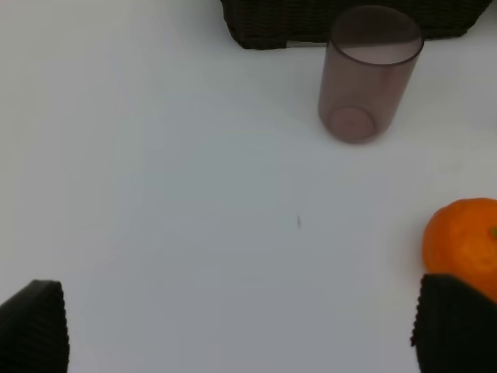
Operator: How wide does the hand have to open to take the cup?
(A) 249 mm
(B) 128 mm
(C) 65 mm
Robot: C
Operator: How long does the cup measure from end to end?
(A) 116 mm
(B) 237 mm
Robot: A
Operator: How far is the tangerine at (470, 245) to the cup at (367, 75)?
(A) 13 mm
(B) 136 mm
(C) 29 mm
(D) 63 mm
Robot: B
